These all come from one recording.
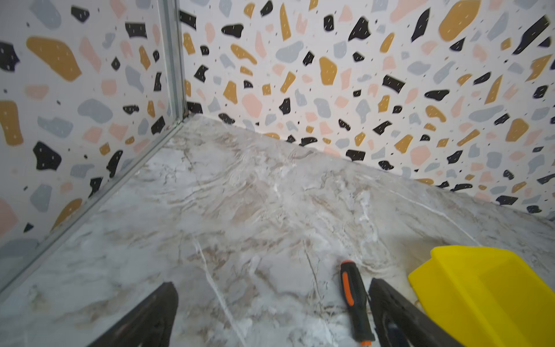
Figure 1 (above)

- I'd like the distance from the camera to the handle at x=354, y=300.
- 26.6 cm
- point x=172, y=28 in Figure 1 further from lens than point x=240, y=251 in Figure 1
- Yes
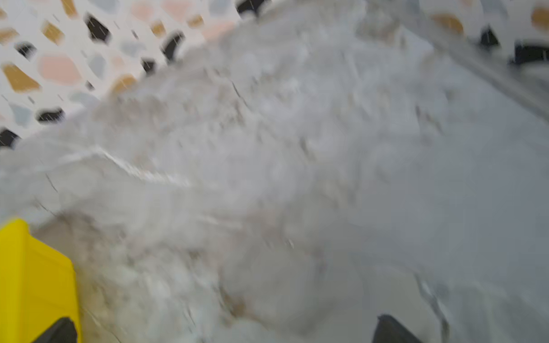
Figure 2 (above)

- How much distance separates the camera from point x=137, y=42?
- 46.0 cm
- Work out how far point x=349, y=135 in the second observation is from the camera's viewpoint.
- 30.4 cm
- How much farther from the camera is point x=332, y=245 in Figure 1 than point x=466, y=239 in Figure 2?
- 11.4 cm
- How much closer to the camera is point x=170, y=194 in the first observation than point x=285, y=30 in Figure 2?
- 8.1 cm
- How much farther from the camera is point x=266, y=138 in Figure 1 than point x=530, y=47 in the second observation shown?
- 20.7 cm
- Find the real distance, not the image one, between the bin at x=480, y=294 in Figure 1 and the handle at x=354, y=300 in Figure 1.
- 26.5 cm
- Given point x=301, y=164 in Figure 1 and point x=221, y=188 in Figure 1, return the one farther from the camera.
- Point x=301, y=164 in Figure 1
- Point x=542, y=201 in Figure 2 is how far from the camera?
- 23.8 cm
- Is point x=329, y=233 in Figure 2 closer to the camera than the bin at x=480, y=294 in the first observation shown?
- Yes
